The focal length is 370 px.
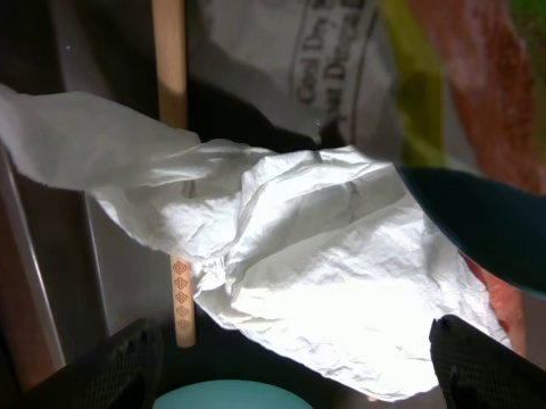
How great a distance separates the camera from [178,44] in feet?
0.32

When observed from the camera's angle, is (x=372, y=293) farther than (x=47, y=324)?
No

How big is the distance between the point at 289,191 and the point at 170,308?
0.08 meters

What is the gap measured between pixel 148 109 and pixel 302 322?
0.08 m

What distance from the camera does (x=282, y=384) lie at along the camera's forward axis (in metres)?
0.18

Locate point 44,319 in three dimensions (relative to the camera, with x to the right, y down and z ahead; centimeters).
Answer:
(-9.0, 4.6, 15.2)

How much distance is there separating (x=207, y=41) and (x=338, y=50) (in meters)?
0.04

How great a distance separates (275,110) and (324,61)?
2.0 centimetres

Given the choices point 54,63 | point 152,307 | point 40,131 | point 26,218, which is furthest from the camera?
point 152,307

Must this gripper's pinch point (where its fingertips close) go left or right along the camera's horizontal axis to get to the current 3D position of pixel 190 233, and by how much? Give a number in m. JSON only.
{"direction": "left", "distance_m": 0.028}

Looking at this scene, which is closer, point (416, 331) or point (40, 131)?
point (40, 131)

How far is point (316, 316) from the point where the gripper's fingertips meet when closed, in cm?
2.8

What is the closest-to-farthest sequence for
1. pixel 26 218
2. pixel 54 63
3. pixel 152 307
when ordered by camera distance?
pixel 54 63, pixel 26 218, pixel 152 307

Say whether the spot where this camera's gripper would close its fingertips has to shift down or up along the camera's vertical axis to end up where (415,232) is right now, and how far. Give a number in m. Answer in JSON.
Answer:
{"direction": "up", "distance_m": 0.026}

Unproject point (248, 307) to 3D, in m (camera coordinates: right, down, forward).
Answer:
(-0.008, 0.034, 0.123)

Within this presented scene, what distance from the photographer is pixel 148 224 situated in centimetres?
10.0

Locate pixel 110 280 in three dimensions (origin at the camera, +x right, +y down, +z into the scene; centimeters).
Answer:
(-6.0, 2.8, 14.1)

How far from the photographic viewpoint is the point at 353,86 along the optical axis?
0.10 m

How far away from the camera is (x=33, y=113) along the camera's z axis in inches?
2.97

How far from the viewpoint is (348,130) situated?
4.31 inches

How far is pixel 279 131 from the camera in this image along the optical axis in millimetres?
113

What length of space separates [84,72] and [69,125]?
3.3 cm

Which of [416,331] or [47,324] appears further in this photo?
[47,324]

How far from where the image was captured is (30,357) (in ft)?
0.54

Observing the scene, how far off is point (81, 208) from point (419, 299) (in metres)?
0.11

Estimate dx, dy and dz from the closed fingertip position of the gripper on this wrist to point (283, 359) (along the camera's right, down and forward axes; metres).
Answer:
(0.000, 0.036, 0.072)

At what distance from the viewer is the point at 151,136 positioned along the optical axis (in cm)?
8.9
